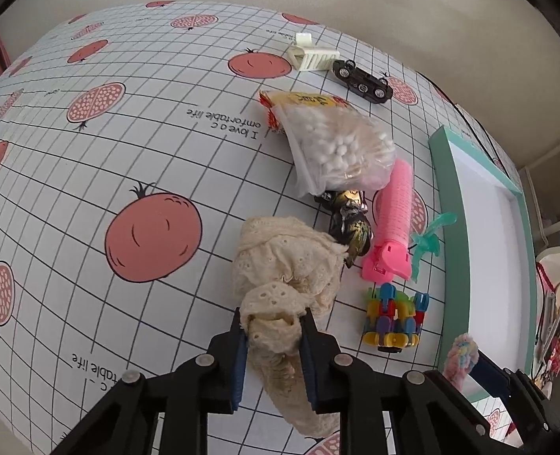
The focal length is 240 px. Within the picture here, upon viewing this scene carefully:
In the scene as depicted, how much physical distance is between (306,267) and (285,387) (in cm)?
6.1

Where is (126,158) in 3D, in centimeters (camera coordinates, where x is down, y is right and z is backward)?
(-5.8, -12.1, -16.0)

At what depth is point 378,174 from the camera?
13.7 cm

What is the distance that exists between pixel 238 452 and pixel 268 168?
8.17 inches

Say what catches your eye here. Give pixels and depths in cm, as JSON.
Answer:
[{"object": "tablecloth", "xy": [75, 203], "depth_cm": 13.9}]

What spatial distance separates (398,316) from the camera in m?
0.13

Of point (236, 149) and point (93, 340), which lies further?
point (236, 149)

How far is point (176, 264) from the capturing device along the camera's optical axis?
5.64 inches

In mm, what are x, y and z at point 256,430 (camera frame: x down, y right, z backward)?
(131, -14, -116)

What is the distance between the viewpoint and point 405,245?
0.15 meters

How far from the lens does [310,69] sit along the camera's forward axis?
238mm

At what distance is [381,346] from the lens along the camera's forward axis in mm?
140

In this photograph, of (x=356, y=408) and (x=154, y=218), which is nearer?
(x=356, y=408)

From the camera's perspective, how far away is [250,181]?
0.572 feet

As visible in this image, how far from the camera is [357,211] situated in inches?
5.72

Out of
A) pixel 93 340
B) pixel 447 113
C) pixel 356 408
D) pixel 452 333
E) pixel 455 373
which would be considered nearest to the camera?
pixel 356 408

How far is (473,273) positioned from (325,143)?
0.22 metres

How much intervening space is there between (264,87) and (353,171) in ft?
0.49
